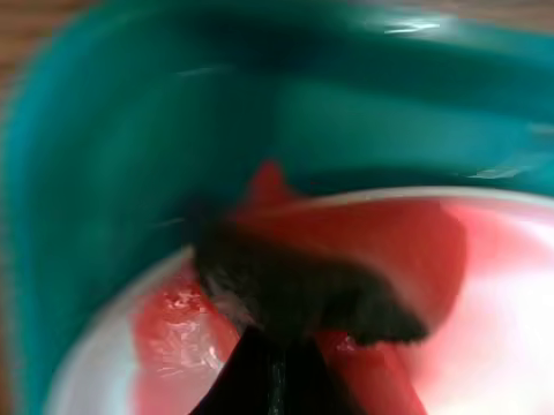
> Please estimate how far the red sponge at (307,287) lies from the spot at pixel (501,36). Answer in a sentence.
I get 7.1 cm.
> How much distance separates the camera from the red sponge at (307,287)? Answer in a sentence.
Its depth is about 9.6 cm.
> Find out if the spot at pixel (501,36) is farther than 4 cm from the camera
yes
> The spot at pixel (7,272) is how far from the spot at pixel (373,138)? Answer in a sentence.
They're about 10.9 cm apart.
